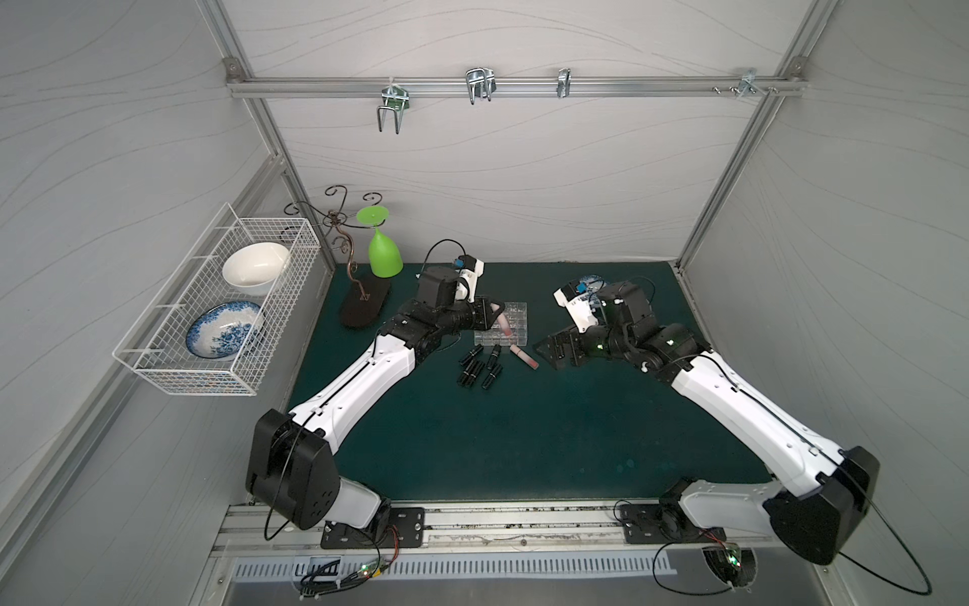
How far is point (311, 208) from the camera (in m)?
1.069
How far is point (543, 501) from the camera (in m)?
0.782
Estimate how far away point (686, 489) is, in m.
0.660
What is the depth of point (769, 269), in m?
0.895
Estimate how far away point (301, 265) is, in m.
0.741
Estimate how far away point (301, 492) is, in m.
0.413
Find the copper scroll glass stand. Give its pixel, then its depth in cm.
(363, 305), 111.4 cm
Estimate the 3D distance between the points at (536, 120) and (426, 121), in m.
0.270
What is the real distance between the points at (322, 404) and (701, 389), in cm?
48.8
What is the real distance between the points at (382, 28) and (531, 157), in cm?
44.0
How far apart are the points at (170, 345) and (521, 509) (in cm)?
71.7
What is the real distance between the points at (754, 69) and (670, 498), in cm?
87.7
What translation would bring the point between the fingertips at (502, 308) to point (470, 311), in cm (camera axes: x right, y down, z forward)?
-6.3, 0.3, -9.6
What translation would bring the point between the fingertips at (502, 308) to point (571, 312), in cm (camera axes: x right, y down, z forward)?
12.2, 0.2, -12.9
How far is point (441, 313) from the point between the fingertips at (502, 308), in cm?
17.9
